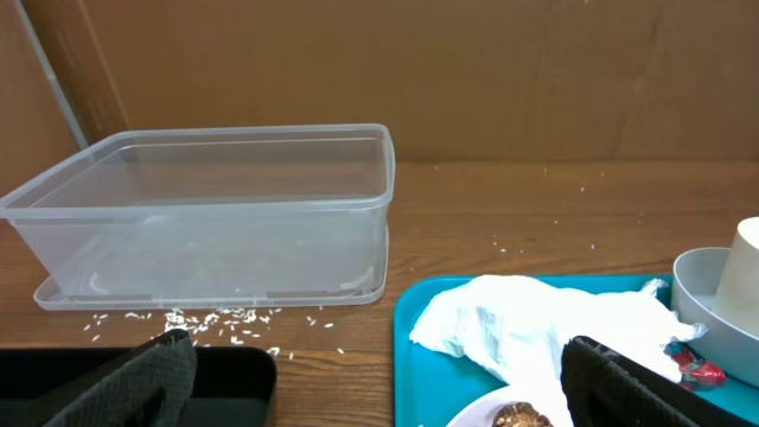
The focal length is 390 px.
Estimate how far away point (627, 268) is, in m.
0.37
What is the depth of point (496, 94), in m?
0.56
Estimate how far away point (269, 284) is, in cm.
33.6
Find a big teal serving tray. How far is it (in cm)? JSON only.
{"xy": [441, 381], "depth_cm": 26.9}
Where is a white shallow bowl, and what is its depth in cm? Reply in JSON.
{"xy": [728, 345], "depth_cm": 25.1}
